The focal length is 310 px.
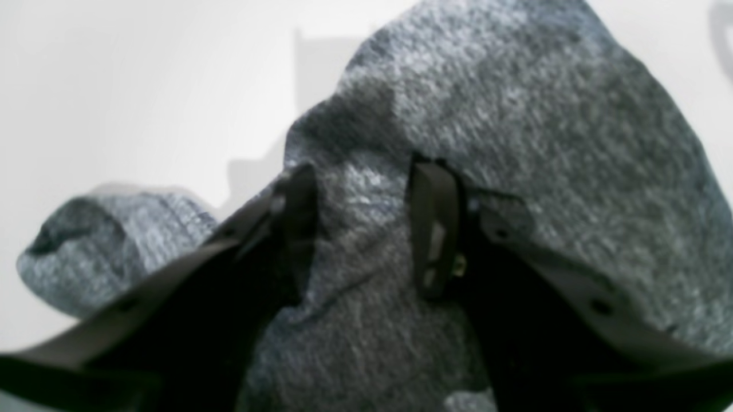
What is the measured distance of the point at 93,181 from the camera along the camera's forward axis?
5.85 inches

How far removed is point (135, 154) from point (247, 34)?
0.251ft

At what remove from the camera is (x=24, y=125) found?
0.489ft

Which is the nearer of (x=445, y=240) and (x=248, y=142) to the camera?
(x=445, y=240)

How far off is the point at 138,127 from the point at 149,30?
0.136ft

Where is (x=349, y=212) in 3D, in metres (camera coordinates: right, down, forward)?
(-0.009, 0.001, 0.112)

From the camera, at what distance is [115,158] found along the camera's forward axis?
14.4 centimetres

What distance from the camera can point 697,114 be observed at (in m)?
0.10

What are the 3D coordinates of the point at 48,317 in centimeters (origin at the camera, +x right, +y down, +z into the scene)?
(-18.1, 6.0, 17.0)

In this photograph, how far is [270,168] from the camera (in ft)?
0.44

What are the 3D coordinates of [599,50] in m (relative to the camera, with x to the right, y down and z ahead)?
(0.071, -0.050, 0.096)

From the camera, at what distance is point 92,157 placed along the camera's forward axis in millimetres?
146

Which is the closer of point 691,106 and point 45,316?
point 691,106

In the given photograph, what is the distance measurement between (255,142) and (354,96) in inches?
2.06

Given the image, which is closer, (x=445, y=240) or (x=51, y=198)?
(x=445, y=240)

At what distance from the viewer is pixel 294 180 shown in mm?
97

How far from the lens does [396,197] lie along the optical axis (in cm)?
11.1

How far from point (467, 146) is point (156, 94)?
13.3 centimetres

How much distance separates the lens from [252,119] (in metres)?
0.13

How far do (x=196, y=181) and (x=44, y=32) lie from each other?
9.9 centimetres

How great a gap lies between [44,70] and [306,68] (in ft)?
0.42
